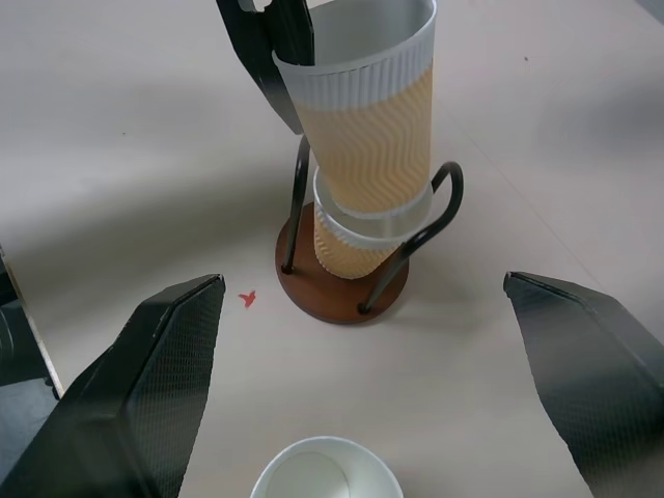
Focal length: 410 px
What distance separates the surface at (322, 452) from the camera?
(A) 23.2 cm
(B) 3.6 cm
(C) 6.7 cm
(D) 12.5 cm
(A) 23.2 cm
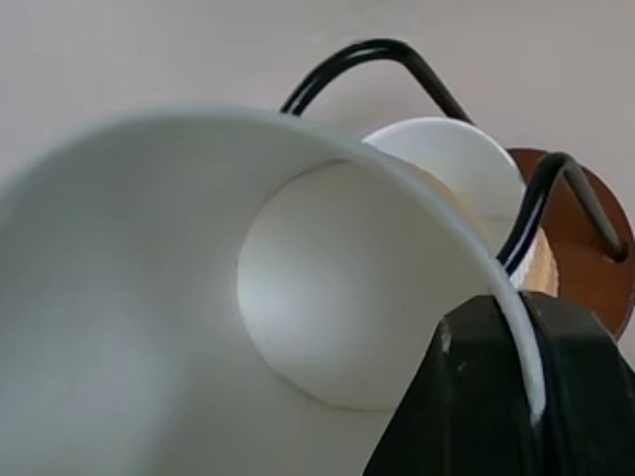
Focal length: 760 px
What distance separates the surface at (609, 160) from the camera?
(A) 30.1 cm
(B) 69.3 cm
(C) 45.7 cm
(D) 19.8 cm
(A) 30.1 cm
